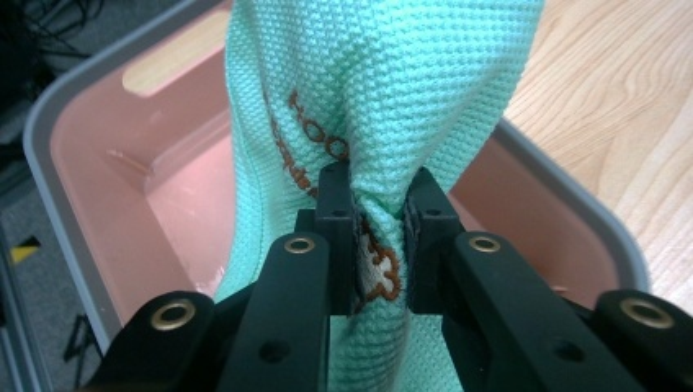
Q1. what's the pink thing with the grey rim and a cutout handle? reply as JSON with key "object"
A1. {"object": "plastic bin"}

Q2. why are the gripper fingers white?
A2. They aren't, they're black.

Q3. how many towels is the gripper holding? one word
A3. One

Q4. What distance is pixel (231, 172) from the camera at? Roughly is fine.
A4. 267 mm

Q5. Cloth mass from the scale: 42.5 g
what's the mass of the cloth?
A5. The cloth's mass is 42.5 g.

